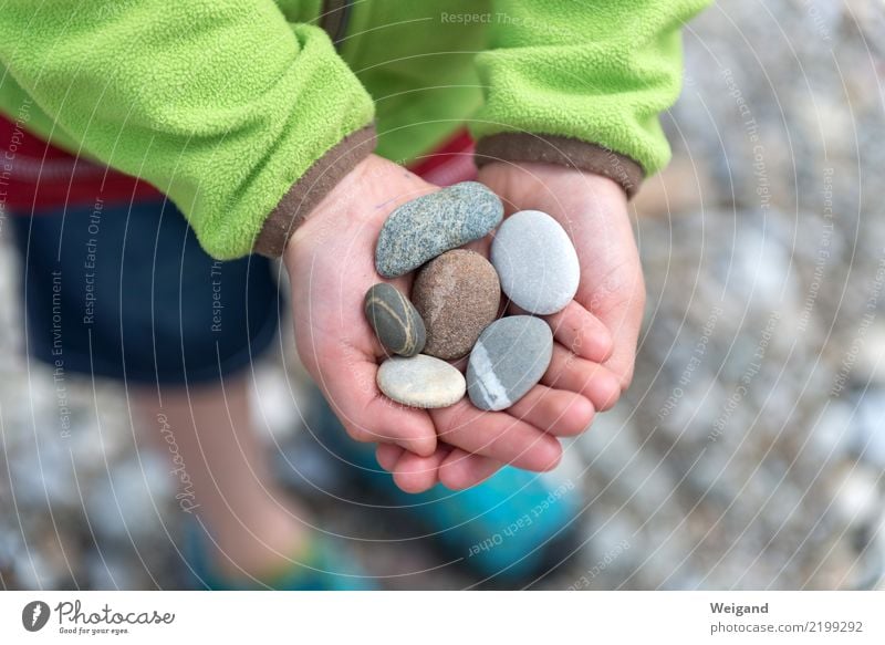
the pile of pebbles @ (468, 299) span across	75 millimeters
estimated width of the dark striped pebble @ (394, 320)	16 millimeters
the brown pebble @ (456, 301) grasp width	30 millimeters
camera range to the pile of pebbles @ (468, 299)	409 millimeters
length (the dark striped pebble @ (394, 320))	27 millimeters
